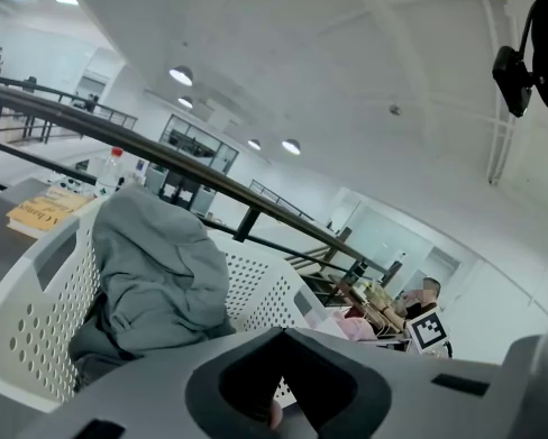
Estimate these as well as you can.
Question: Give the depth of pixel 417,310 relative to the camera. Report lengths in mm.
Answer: I'd estimate 1215 mm.

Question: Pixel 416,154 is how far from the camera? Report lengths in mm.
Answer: Depth: 2738 mm.

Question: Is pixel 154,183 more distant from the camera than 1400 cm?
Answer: no

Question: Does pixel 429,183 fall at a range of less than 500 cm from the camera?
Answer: yes

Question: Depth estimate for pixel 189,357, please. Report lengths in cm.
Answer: Roughly 5.6 cm.

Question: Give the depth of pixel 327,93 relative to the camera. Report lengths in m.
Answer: I'd say 3.091 m.

